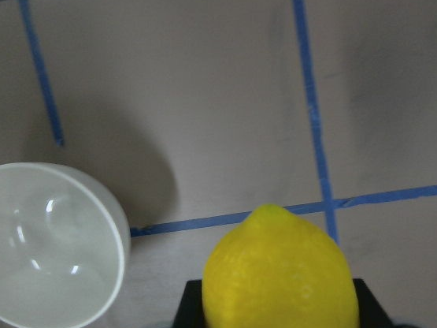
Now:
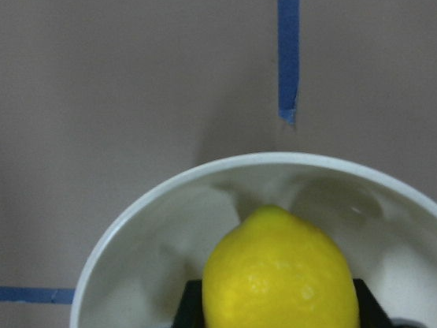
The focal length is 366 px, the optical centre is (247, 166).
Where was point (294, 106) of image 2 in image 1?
[61, 138]
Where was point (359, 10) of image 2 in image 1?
[80, 89]
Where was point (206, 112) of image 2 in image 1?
[21, 146]
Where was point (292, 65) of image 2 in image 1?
[56, 118]
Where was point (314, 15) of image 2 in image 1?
[60, 93]
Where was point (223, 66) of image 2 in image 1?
[24, 122]
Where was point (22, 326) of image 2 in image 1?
out of view
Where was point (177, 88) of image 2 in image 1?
[4, 136]
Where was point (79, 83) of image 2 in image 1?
out of view
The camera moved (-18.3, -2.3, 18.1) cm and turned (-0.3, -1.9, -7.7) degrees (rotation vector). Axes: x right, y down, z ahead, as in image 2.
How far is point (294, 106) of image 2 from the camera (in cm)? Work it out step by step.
Same point in image 1: (61, 138)
Lens distortion: small
Without the rotation = (61, 138) rotated by (0.3, 1.9, 7.7) degrees = (81, 113)
Shift in x = 81 - 294 = -213 px
Pixels from centre = 81 - 247 = -166 px
Depth = (focal length * move right - pixels from centre * move ahead) / shift = (366 * (-18.3) - (-166) * 18.1) / (-213) = (-6697.8 - (-3004.6)) / (-213) = -3693.2 / (-213) = 17.3 cm
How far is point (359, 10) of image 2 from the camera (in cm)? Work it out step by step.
Same point in image 1: (80, 89)
Lens distortion: small
Without the rotation = (80, 89) rotated by (0.3, 1.9, 7.7) degrees = (106, 67)
Shift in x = 106 - 359 = -253 px
Pixels from centre = 106 - 247 = -141 px
Depth = (focal length * move right - pixels from centre * move ahead) / shift = (366 * (-18.3) - (-141) * 18.1) / (-253) = (-6697.8 - (-2552.1)) / (-253) = -4145.7 / (-253) = 16.4 cm
